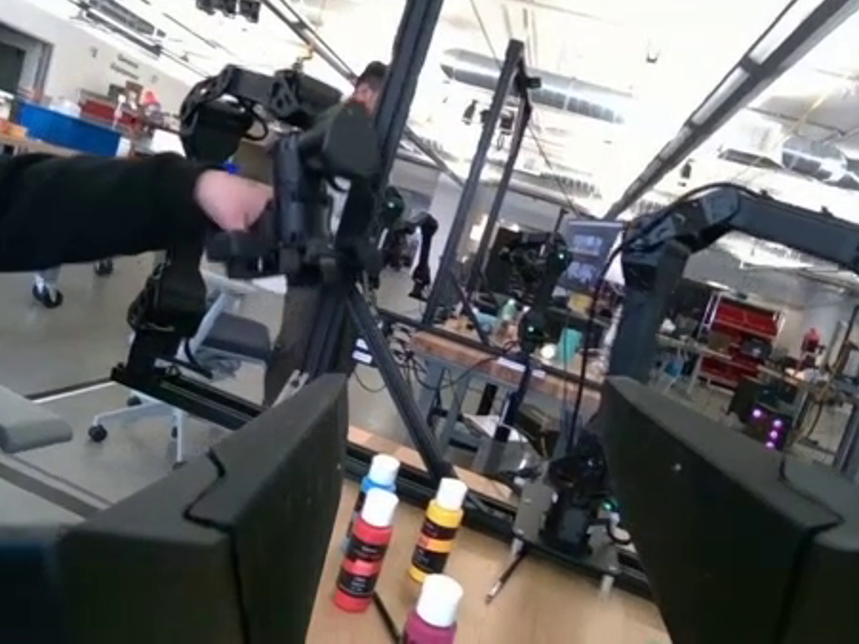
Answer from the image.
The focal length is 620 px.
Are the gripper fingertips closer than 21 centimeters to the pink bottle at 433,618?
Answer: nope
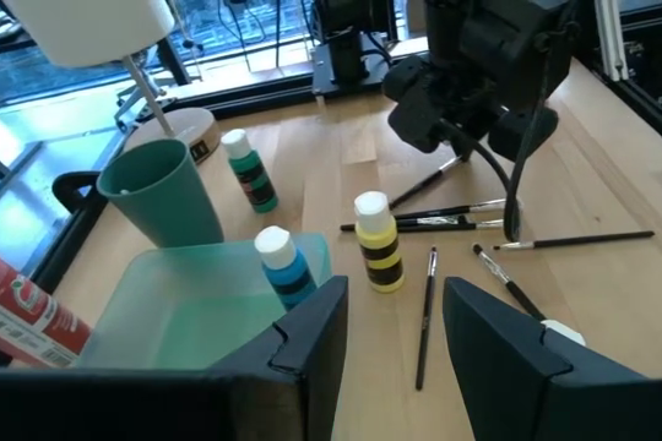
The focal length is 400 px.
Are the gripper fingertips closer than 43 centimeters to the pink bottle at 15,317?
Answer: yep
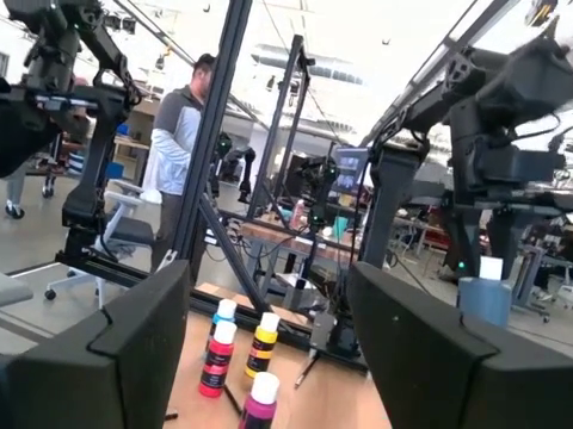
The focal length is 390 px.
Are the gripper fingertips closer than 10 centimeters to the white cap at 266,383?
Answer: nope
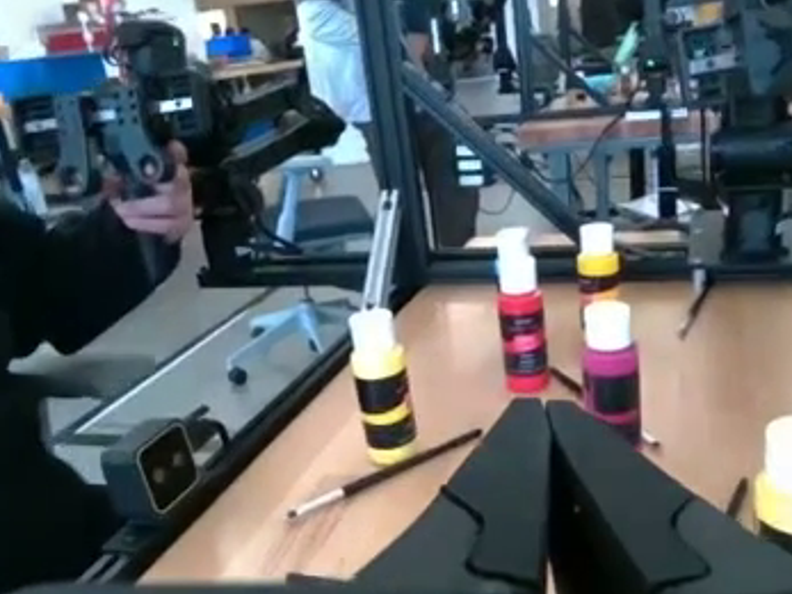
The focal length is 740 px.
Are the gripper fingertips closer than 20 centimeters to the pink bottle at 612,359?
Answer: nope
